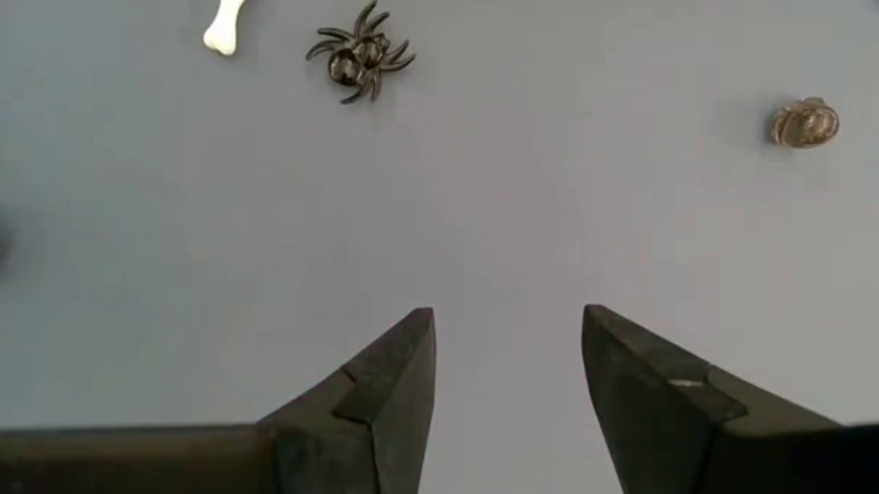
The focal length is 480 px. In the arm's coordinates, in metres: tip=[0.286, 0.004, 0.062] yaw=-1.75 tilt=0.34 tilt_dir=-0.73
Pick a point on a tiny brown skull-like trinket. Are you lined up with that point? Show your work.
Tiny brown skull-like trinket: pixel (805, 125)
Where the gripper would land: (456, 295)
Offset right in the picture ≈ 0.136 m
Offset up in the picture ≈ 0.064 m
Picture right, in the arm's axes = (cos(yaw), sin(yaw)) = (cos(-1.75), sin(-1.75)) = (-0.178, -0.984)
Picture up, in the arm's axes = (-sin(yaw), cos(yaw)) = (0.984, -0.178)
Move = offset right × picture right + offset up × picture up = 0.136 × (-0.178, -0.984) + 0.064 × (0.984, -0.178) = (0.039, -0.145) m
Target = tip + move = (0.286, 0.004) + (0.039, -0.145) = (0.325, -0.141) m
Distance to move = √(0.039² + (-0.145)²) = 0.150 m
Lined up (within 0.02 m)? 0.150 ≥ 0.02, so no
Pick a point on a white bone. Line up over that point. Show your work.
White bone: pixel (221, 32)
Where the gripper would land: (456, 295)
Offset right in the picture ≈ -0.077 m
Offset up in the picture ≈ 0.086 m
Picture right, in the arm's axes = (cos(yaw), sin(yaw)) = (cos(-1.75), sin(-1.75)) = (-0.178, -0.984)
Picture up, in the arm's axes = (-sin(yaw), cos(yaw)) = (0.984, -0.178)
Move = offset right × picture right + offset up × picture up = -0.077 × (-0.178, -0.984) + 0.086 × (0.984, -0.178) = (0.098, 0.060) m
Target = tip + move = (0.286, 0.004) + (0.098, 0.060) = (0.384, 0.064) m
Distance to move = √(0.098² + 0.060²) = 0.115 m
Lined up to begin with (within 0.02 m)? 0.115 ≥ 0.02, so no
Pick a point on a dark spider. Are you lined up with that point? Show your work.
Dark spider: pixel (363, 58)
Where the gripper would land: (456, 295)
Offset right in the picture ≈ -0.033 m
Offset up in the picture ≈ 0.080 m
Picture right, in the arm's axes = (cos(yaw), sin(yaw)) = (cos(-1.75), sin(-1.75)) = (-0.178, -0.984)
Picture up, in the arm's axes = (-sin(yaw), cos(yaw)) = (0.984, -0.178)
Move = offset right × picture right + offset up × picture up = -0.033 × (-0.178, -0.984) + 0.080 × (0.984, -0.178) = (0.085, 0.018) m
Target = tip + move = (0.286, 0.004) + (0.085, 0.018) = (0.371, 0.022) m
Distance to move = √(0.085² + 0.018²) = 0.087 m
Lined up (within 0.02 m)? 0.087 ≥ 0.02, so no
